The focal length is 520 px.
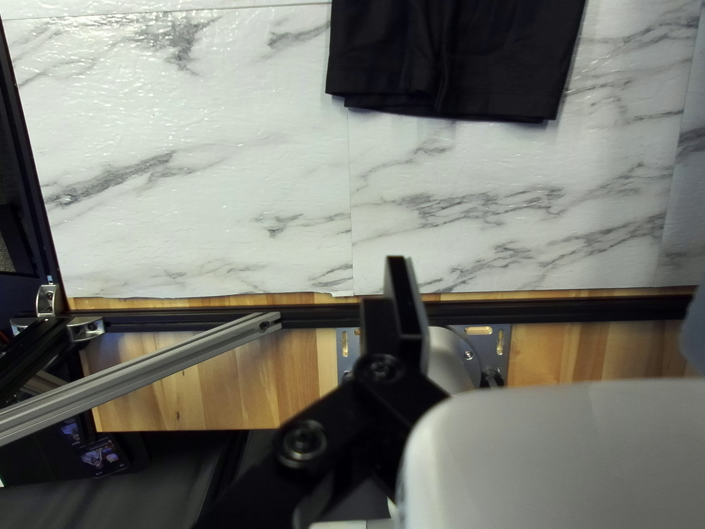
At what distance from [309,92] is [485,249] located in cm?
23.0

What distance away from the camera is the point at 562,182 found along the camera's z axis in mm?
502

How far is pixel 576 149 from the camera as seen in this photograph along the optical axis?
1.613ft

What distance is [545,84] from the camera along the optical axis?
0.458m

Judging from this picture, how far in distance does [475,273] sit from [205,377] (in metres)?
0.320

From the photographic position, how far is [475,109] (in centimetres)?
46.7

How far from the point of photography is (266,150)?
49.1 centimetres

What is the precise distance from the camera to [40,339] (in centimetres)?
49.2

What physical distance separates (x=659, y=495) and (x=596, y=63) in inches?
19.20

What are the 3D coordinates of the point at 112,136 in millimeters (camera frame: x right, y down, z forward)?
(-229, -122, 486)

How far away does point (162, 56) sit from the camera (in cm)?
46.3

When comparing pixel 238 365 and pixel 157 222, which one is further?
pixel 238 365

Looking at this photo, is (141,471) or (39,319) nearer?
(39,319)

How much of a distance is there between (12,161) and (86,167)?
75 mm

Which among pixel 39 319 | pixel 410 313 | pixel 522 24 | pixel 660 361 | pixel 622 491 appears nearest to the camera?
pixel 622 491

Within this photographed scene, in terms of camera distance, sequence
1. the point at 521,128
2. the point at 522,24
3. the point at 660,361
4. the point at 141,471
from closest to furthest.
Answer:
the point at 522,24, the point at 521,128, the point at 660,361, the point at 141,471

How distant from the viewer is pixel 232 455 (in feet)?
3.482

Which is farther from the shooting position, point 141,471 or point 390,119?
point 141,471

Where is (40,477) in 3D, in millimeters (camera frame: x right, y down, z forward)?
(-615, 421, 996)

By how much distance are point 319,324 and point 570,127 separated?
30.9 cm

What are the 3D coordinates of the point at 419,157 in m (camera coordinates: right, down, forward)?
(0.064, -0.101, 0.494)

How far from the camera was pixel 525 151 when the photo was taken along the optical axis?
1.615 ft

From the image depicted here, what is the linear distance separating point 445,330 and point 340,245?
0.470ft
